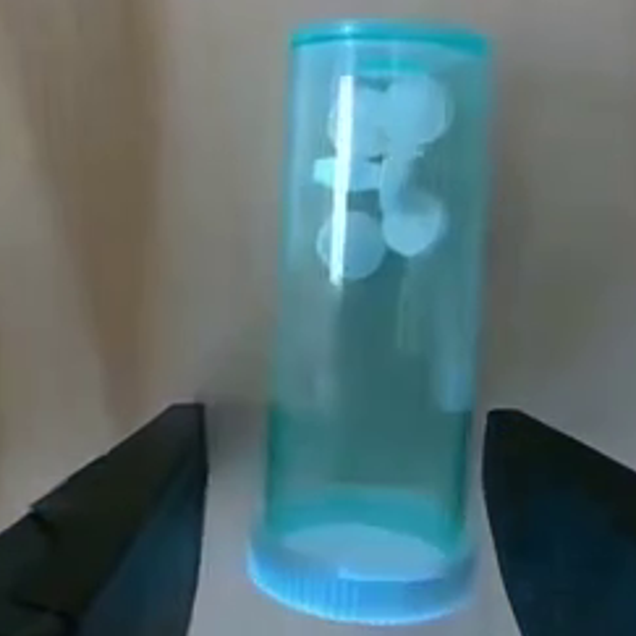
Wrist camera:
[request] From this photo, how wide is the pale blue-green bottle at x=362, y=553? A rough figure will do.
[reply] 1 inch
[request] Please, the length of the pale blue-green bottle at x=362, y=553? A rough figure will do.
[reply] 3 inches
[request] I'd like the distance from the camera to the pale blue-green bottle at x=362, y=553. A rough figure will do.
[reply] 4 inches
